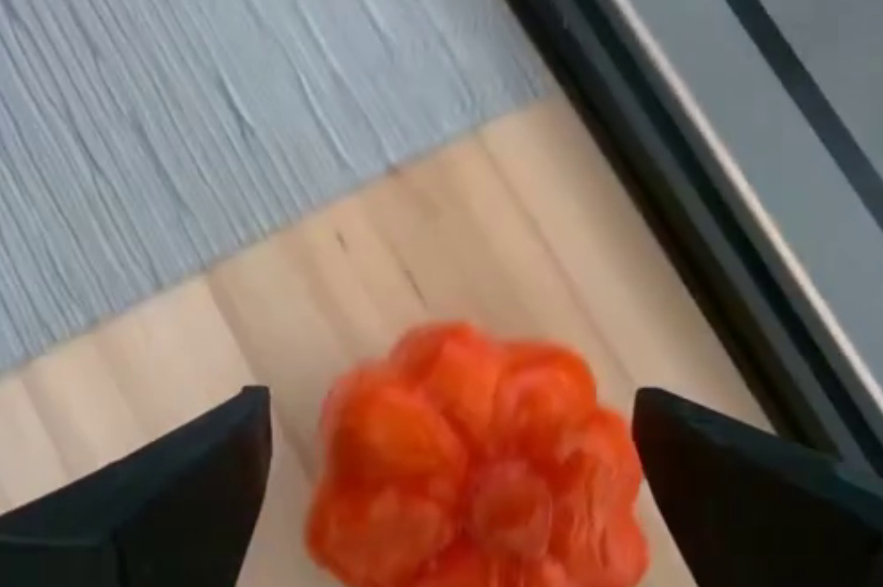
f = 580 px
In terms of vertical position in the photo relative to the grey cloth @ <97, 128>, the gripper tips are further down.
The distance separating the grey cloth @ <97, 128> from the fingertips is 5.5 inches.
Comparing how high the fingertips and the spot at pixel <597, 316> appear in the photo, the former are lower.
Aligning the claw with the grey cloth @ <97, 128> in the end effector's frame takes 4.1 inches left and 1.8 inches up.
